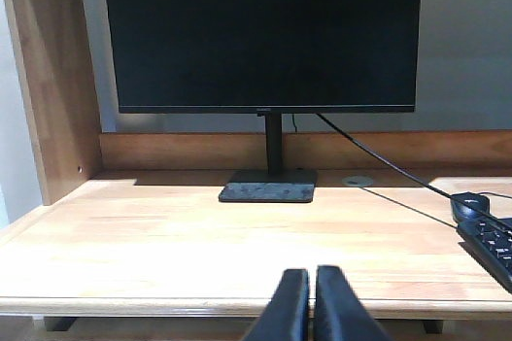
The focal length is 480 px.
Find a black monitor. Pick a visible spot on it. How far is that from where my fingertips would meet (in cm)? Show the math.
Where the fingertips would meet: at (312, 303), depth ≈ 12.0 cm
Black monitor: at (268, 41), depth ≈ 86.0 cm
Ahead = object depth − fingertip depth = 86.0 − 12.0 = 74.0 cm
Right of the fingertips ≈ -7.8 cm
Down from the fingertips ≈ -28.4 cm
Distance = √(ahead² + right² + down²) = √(74.0² + (-7.8)² + (-28.4)²) = 79.6 cm
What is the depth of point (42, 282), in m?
0.61
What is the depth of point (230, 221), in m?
0.79
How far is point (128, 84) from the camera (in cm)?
87.2
